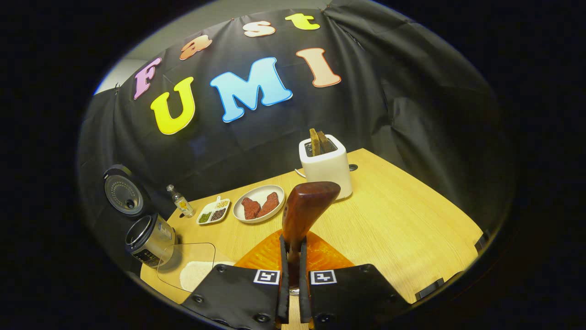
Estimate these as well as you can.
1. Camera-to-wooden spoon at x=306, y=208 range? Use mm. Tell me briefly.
Maybe 86 mm.
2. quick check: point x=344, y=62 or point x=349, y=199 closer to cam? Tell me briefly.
Point x=349, y=199, by the look of it.
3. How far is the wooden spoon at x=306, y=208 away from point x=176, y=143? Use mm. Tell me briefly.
Looks like 857 mm.
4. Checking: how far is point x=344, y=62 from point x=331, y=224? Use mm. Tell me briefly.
I'd say 848 mm.
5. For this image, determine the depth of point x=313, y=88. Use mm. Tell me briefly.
Depth: 615 mm.
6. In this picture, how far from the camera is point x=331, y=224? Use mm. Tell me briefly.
Approximately 326 mm.
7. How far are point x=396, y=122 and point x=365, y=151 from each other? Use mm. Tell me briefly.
It's about 277 mm.
